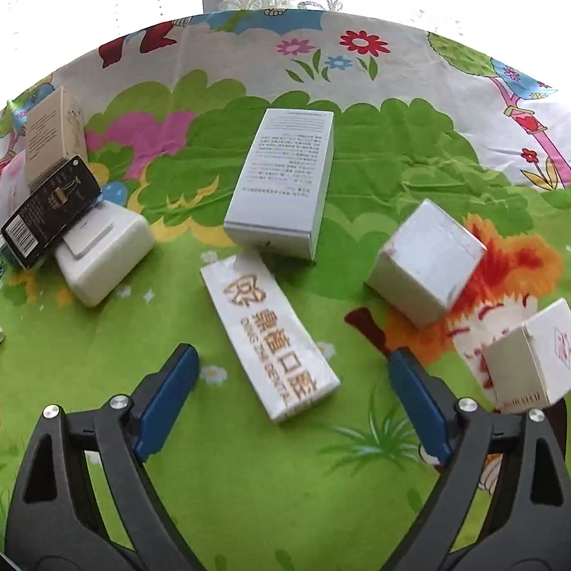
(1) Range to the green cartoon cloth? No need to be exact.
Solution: approx. 16 centimeters
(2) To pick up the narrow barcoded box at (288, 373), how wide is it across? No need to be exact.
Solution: approx. 3 centimeters
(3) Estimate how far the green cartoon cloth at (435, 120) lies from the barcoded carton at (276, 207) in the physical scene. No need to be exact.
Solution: approx. 15 centimeters
